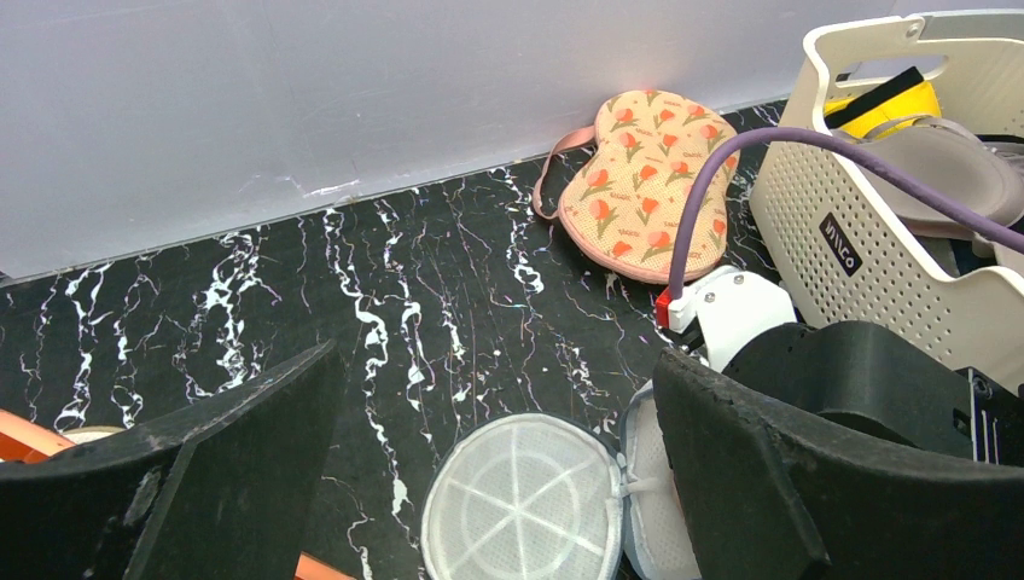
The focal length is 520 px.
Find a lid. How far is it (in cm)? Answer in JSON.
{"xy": [517, 522], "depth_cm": 38.4}
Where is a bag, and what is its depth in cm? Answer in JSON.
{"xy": [656, 132], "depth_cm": 63.6}
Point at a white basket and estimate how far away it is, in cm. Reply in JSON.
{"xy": [958, 314], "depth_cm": 34.1}
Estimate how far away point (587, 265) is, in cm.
56.7
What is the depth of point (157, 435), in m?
0.08
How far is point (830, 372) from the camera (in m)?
0.16
